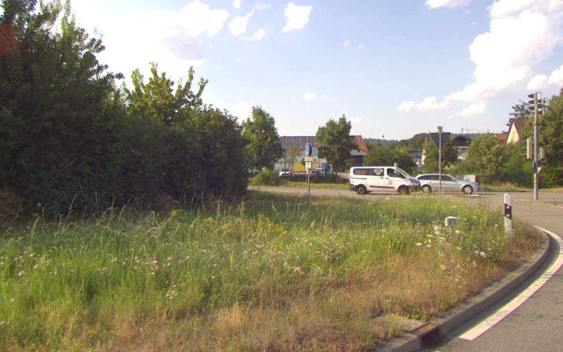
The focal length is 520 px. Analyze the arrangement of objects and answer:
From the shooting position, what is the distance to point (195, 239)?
6.96 m

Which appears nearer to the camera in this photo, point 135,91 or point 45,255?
point 45,255

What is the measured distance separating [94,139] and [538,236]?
1089 centimetres

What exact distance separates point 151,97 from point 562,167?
58.1 meters

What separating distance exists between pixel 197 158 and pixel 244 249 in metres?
11.3

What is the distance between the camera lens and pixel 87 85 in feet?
42.1

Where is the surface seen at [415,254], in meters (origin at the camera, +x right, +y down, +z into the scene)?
(2.07, 1.19, 8.40)

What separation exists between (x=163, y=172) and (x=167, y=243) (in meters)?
11.8

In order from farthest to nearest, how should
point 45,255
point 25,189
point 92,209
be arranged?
point 92,209 > point 25,189 > point 45,255

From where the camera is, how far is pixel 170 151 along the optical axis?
17.5 metres

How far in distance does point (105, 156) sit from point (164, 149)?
10.1 ft

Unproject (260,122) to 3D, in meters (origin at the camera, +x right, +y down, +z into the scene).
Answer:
(-2.81, -6.58, 66.07)

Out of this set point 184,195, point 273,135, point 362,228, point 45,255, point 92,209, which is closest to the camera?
point 45,255

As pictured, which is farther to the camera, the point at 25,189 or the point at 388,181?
the point at 388,181

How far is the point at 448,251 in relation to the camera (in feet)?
24.2

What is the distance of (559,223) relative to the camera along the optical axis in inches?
636

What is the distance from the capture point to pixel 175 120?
20.5 m

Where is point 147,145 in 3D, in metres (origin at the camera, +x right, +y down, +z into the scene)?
(-4.29, -0.94, 16.07)

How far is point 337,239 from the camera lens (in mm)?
8005

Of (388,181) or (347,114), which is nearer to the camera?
(388,181)

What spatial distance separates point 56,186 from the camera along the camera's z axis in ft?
43.9

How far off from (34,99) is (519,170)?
57.7m

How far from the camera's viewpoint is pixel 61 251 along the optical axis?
5964 mm
